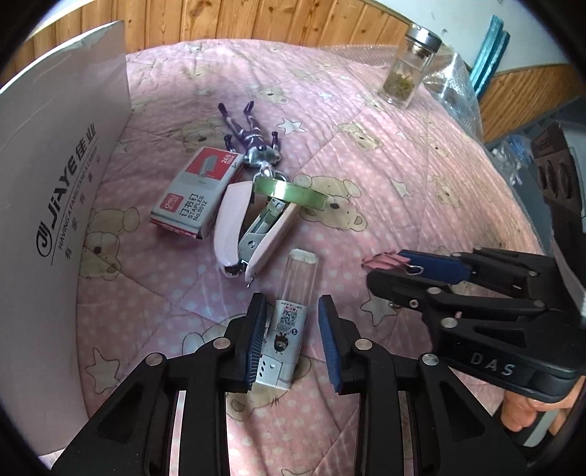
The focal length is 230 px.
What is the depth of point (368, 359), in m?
0.068
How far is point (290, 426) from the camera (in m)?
0.091
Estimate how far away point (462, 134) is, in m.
0.413
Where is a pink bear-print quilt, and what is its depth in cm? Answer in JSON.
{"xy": [407, 181], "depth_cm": 21.6}
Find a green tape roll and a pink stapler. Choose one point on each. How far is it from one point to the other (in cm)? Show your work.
Green tape roll: pixel (271, 187), depth: about 12.4 cm
Pink stapler: pixel (238, 252), depth: about 11.5 cm
Offset across the image: about 3.9 cm
Depth offset = 12.4 - 11.5 = 0.9 cm
Distance = sqrt(offset across the image^2 + depth offset^2) = sqrt(3.9^2 + 0.9^2) = 4.0 cm
